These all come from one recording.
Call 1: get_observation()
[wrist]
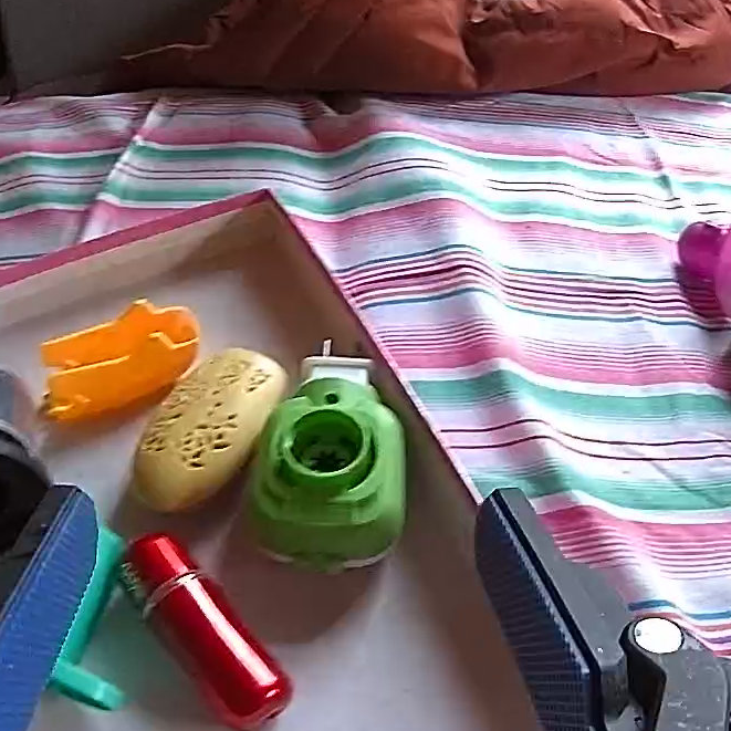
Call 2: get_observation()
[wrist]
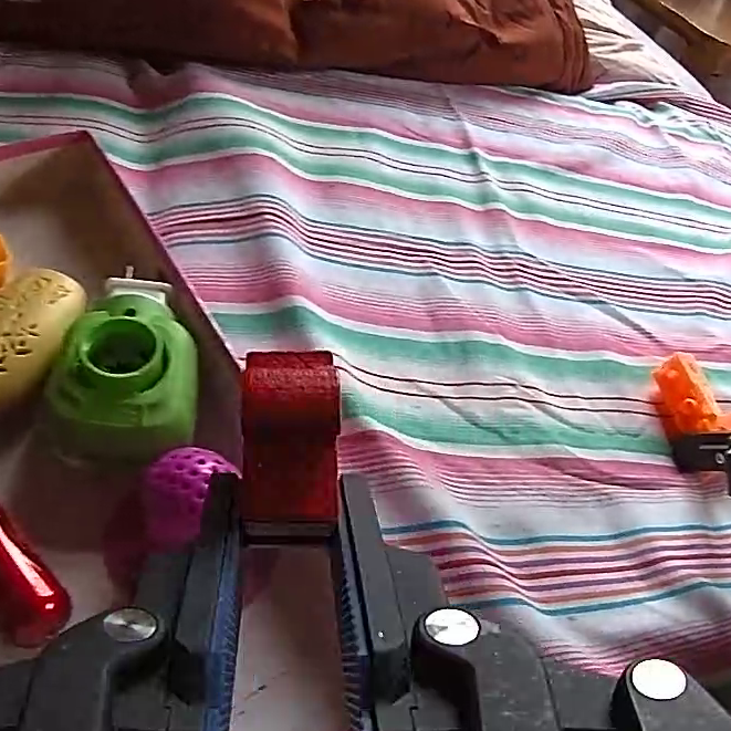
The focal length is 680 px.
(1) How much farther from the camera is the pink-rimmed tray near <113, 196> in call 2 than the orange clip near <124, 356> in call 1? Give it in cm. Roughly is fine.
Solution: 4 cm
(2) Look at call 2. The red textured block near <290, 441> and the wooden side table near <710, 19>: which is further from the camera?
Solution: the wooden side table
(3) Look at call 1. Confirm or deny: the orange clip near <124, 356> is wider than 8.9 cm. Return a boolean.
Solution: false
